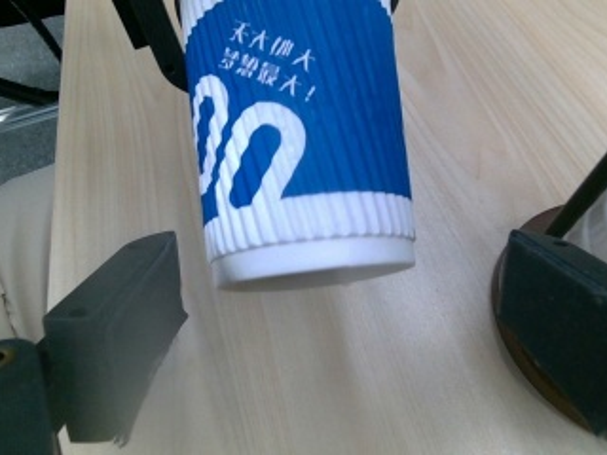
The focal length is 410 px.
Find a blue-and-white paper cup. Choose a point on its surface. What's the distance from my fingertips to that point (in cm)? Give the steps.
Where the fingertips would meet: pixel (335, 251), depth ≈ 11.2 cm
Blue-and-white paper cup: pixel (291, 59), depth ≈ 9.5 cm
Ahead = object depth - fingertip depth = 9.5 - 11.2 = -1.7 cm
Right of the fingertips ≈ -1.1 cm
Down from the fingertips ≈ -4.5 cm
Straight-line distance = √(ahead² + right² + down²) = √((-1.7)² + (-1.1)² + (-4.5)²) = 4.9 cm
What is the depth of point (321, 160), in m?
0.092
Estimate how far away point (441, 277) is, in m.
0.198
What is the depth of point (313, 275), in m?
0.098
